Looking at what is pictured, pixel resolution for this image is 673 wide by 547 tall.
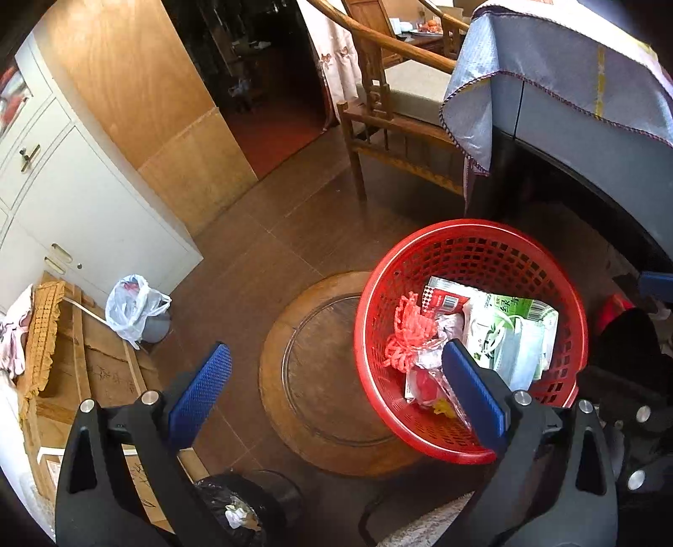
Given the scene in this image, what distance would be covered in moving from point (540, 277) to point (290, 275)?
2.629ft

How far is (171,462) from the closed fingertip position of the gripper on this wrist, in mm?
99

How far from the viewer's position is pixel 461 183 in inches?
23.65

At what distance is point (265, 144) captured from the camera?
64.70 inches

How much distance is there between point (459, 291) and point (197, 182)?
4.420ft

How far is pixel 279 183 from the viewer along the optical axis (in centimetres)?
124.1

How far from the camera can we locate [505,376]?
16.3cm

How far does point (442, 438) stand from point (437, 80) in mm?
786

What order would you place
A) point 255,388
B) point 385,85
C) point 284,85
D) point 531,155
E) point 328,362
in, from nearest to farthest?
1. point 531,155
2. point 328,362
3. point 385,85
4. point 255,388
5. point 284,85

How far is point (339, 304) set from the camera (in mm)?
381

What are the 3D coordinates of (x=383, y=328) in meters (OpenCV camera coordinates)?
(0.039, 0.049, 0.217)

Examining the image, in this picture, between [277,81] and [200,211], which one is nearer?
[200,211]

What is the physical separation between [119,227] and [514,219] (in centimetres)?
110.7

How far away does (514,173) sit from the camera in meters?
0.202

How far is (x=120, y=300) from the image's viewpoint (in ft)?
2.505

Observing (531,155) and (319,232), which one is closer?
(531,155)

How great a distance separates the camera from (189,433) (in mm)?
63

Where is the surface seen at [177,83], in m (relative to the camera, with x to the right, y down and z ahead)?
(-0.738, -0.864, 0.785)

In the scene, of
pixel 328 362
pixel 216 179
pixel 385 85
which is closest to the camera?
pixel 328 362

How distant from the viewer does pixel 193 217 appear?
1.232 metres

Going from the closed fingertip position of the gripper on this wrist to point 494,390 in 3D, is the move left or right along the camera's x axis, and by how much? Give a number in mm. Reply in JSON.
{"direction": "right", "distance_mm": 50}

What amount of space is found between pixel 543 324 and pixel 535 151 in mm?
142

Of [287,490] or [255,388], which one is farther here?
[255,388]

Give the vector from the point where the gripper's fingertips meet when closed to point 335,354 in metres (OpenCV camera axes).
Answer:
(-0.003, 0.080, 0.214)

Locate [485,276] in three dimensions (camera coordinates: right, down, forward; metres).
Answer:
(0.158, 0.006, 0.245)

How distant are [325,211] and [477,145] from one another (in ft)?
3.002

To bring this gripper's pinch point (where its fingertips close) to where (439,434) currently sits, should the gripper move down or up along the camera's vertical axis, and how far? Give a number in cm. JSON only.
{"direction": "down", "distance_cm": 8.7}
